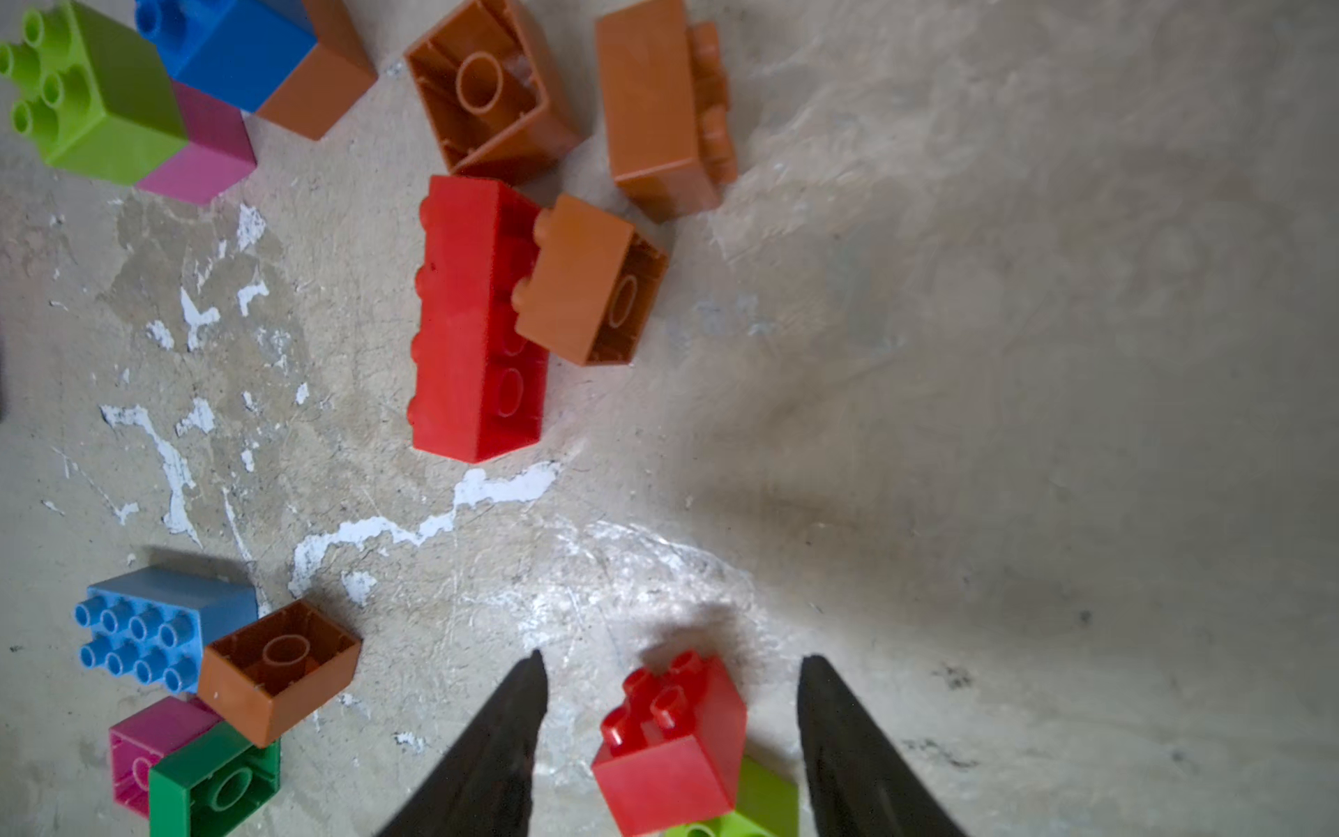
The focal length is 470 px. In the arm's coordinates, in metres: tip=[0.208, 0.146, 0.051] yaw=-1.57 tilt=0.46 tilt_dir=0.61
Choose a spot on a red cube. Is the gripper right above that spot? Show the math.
Red cube: pixel (671, 747)
Spot straight below the gripper: (710, 587)
Offset right in the picture ≈ -0.003 m
Offset up in the picture ≈ -0.025 m
Picture right, in the arm's axes = (cos(yaw), sin(yaw)) = (cos(-1.57), sin(-1.57)) = (0.001, -1.000)
Picture up, in the arm's axes = (-sin(yaw), cos(yaw)) = (1.000, 0.001)
Move = offset right × picture right + offset up × picture up = -0.003 × (0.001, -1.000) + (-0.025) × (1.000, 0.001) = (-0.025, 0.003) m
Target = tip + move = (0.208, 0.146) + (-0.025, 0.003) = (0.183, 0.149) m
Distance to move = √((-0.025)² + 0.003²) = 0.025 m
Lined up (within 0.02 m)? 0.025 ≥ 0.02, so no
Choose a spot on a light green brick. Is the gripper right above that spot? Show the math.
Light green brick: pixel (764, 796)
Spot straight below the gripper: (710, 587)
Offset right in the picture ≈ 0.018 m
Offset up in the picture ≈ -0.052 m
Picture right, in the arm's axes = (cos(yaw), sin(yaw)) = (cos(-1.57), sin(-1.57)) = (0.001, -1.000)
Picture up, in the arm's axes = (-sin(yaw), cos(yaw)) = (1.000, 0.001)
Move = offset right × picture right + offset up × picture up = 0.018 × (0.001, -1.000) + (-0.052) × (1.000, 0.001) = (-0.052, -0.018) m
Target = tip + move = (0.208, 0.146) + (-0.052, -0.018) = (0.156, 0.128) m
Distance to move = √((-0.052)² + (-0.018)²) = 0.055 m
Lined up (within 0.02 m)? 0.055 ≥ 0.02, so no
